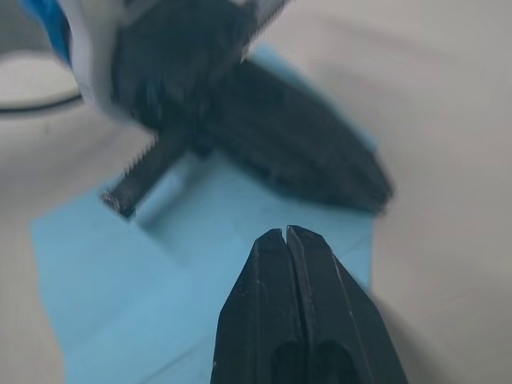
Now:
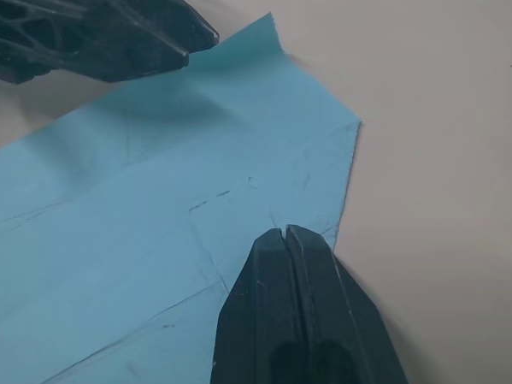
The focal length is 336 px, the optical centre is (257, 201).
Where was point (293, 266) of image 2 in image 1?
on the gripper
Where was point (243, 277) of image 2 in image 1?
on the gripper
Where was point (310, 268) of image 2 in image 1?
on the gripper
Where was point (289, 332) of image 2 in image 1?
on the gripper
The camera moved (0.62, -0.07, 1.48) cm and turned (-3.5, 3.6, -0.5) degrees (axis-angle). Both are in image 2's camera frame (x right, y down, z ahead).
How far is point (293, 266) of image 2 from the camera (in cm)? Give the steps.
Match in image 1: it moves with the camera, so can't triangulate
Estimated depth ~ 7.4 cm
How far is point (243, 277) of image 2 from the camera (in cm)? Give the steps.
Match in image 1: it moves with the camera, so can't triangulate
Estimated depth ~ 7.3 cm
